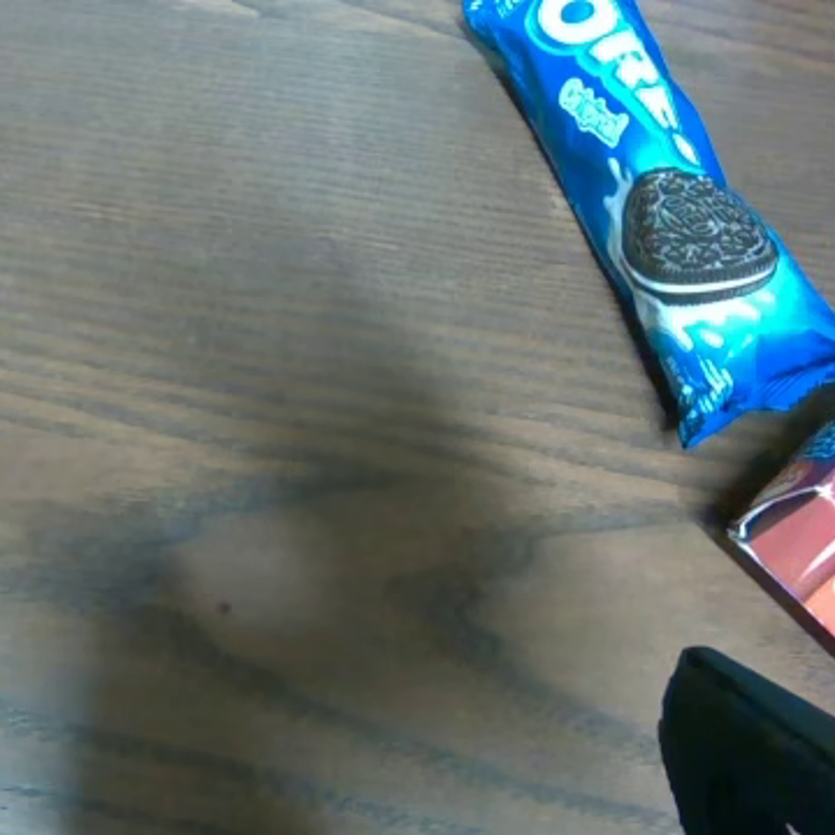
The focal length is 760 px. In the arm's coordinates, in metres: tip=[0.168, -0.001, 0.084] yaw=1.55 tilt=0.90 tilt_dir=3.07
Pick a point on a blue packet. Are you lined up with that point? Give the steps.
Blue packet: at (752, 344)
Spot straight below the gripper: (280, 727)
Gap right in the image ≈ 0.121 m
Gap up in the image ≈ 0.093 m
Image right, in the arm's axes = (cos(yaw), sin(yaw)) = (cos(1.55), sin(1.55)) = (0.021, 1.000)
Image up, in the arm's axes = (-sin(yaw), cos(yaw)) = (-1.000, 0.021)
Move = gap right · image right + gap up · image up = 0.121 · (0.021, 1.000) + 0.093 · (-1.000, 0.021) = (-0.090, 0.123) m
Goal = tip + move = (0.168, -0.001) + (-0.090, 0.123) = (0.078, 0.122) m
Distance to move = √((-0.090)² + 0.123²) = 0.152 m
Lined up (within 0.02 m)? 0.152 ≥ 0.02, so no
